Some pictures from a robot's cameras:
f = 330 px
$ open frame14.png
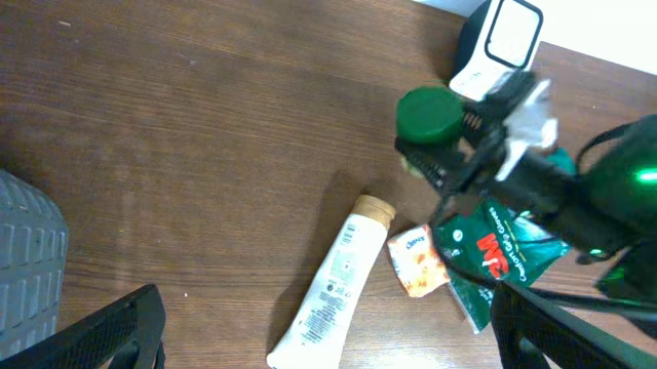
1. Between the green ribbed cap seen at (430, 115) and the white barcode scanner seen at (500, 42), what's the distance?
Around 0.20 m.
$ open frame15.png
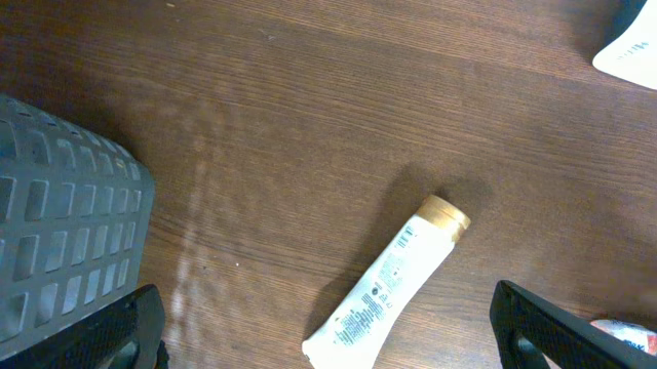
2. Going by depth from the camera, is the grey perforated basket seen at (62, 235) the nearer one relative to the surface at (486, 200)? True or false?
True.
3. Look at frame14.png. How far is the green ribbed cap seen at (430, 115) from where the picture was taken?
Approximately 0.33 m.
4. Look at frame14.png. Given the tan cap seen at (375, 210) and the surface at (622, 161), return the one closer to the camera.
the surface at (622, 161)
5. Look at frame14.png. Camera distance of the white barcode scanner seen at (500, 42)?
Around 0.43 m.
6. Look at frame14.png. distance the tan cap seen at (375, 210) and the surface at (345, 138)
Close to 0.11 m.
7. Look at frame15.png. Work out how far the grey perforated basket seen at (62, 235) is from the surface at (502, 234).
Roughly 0.39 m.
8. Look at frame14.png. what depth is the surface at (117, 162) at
Close to 0.34 m.
